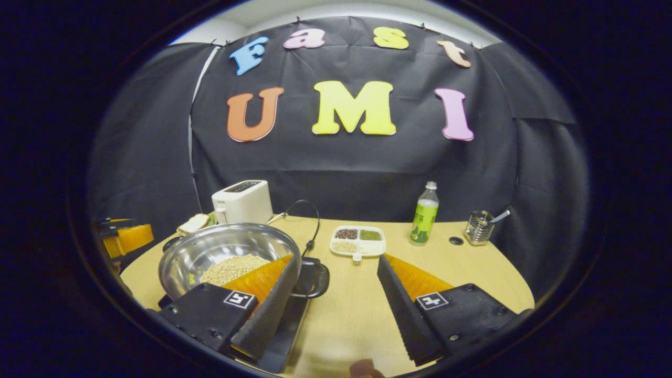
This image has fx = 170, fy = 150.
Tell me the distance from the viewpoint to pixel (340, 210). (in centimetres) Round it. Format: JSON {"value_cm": 76}
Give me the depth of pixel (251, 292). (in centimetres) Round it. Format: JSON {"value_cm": 8}
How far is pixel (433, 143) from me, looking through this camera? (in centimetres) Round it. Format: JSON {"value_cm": 63}
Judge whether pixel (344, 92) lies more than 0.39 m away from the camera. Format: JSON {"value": true}
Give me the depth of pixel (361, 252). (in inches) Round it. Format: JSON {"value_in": 17}
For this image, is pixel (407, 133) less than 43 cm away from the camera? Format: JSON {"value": false}
